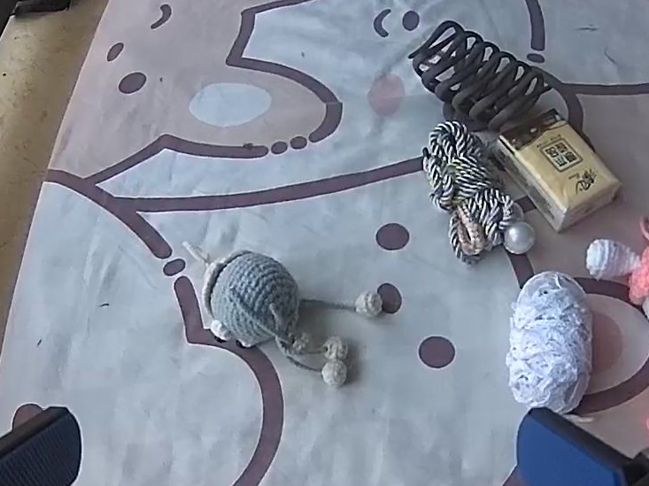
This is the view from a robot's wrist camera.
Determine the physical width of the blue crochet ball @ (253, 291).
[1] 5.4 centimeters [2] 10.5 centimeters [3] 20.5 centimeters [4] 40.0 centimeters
[1] 5.4 centimeters
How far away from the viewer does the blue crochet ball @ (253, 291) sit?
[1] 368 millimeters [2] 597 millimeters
[1] 368 millimeters
